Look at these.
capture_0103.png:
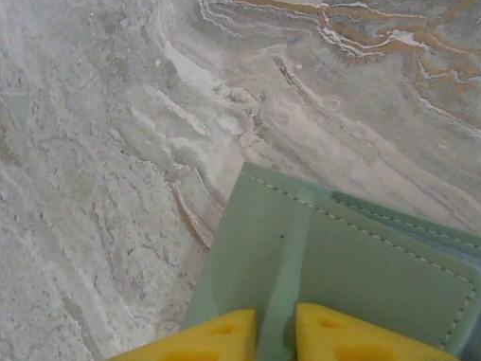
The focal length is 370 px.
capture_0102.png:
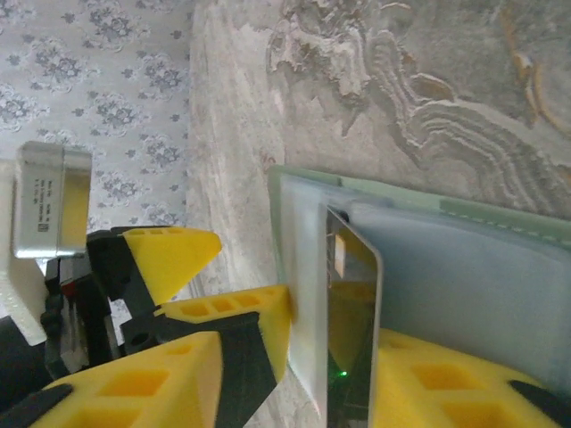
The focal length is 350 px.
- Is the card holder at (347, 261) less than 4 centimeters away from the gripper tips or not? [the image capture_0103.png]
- Yes
